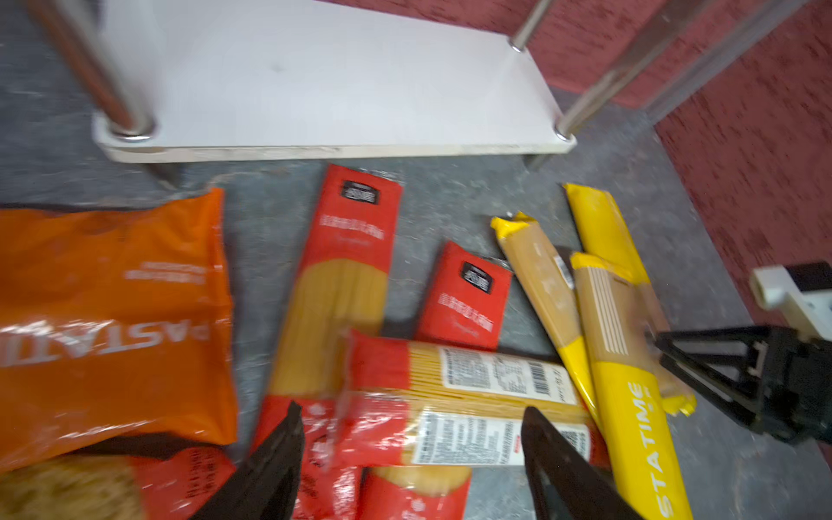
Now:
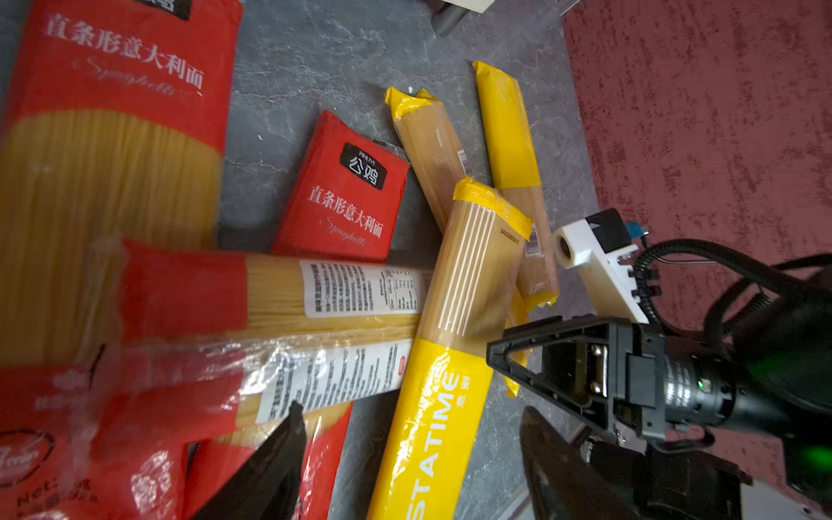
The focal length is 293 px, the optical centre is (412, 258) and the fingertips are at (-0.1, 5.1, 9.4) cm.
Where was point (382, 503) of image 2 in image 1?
out of view
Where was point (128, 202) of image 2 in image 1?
[345, 308]
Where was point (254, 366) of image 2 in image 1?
[412, 416]
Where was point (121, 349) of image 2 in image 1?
[350, 392]
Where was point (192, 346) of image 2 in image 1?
[381, 395]
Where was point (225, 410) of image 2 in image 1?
[395, 444]
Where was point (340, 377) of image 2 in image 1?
[467, 441]
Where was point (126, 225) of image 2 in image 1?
[344, 320]
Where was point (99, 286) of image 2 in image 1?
[332, 356]
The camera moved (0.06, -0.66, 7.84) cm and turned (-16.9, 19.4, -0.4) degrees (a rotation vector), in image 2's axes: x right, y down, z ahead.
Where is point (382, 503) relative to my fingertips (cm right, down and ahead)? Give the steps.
Match in image 1: out of view, so can't triangulate
Depth by eye ~ 20.1 cm
Right of the camera ~ -2.1 cm
Down from the camera ~ 15.7 cm
From the fingertips = (right, down, depth) - fingertips = (-2.1, 15.7, 20.1) - (-0.1, 5.1, 9.4) = (-2.0, 10.6, 10.7) cm
Between the fingers? no
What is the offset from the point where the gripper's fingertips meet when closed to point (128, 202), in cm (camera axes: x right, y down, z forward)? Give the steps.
Match in image 1: (345, 308)
Lens distortion: small
Corrected for the turn = (345, 308) rotated by (16.9, -19.4, 0.4) degrees = (227, 220)
Parallax in x = 227 - 128 = 99 px
Pixels from centre = 227 - 412 = -185 px
Depth = (focal length * move right - pixels from centre * move ahead) / parallax = (293 * 0.06 - (-185) * 7.84) / 99 = (17.58 - (-1450.4)) / 99 = 1467.98 / 99 = 14.8 cm
Right of the camera ~ -14.4 cm
Down from the camera ~ -2.6 cm
From the fingertips = (right, down, depth) - fingertips = (-14.4, -2.6, 14.8) - (-0.1, 5.1, 9.4) = (-14.3, -7.7, 5.4) cm
Between the fingers? no
